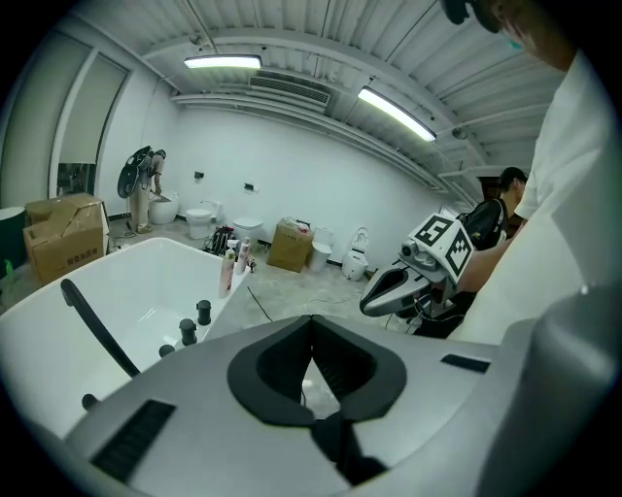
Input: Could you check which is nearer to the camera, the spot at (288,236) or the spot at (438,203)?
Output: The spot at (288,236).
Input: Could you check which is nearer to the camera, the spot at (332,195) or the spot at (381,259)?
Output: The spot at (332,195).
Input: How much distance lies between the spot at (266,224) and the spot at (438,203), point to point, in cm? No need to be exact.
Output: 417 cm.
Input: How far is the spot at (381,259) away from the spot at (330,145), in cm? No need to be exact.
Output: 269 cm.
Input: In this picture, how far from the camera is the spot at (330,145), in cm? No need to be exact.
Output: 249 cm.
Input: How far is it from the spot at (351,182) over to the spot at (332,195), in cm? No need to be exact.
Output: 46 cm.
Input: Depth estimate for the spot at (266,224), please. [cm] No need to be exact.
Output: 284 cm.
Input: From the camera, how far is the spot at (351,182), in cm? No need to be exact.
Output: 272 cm.
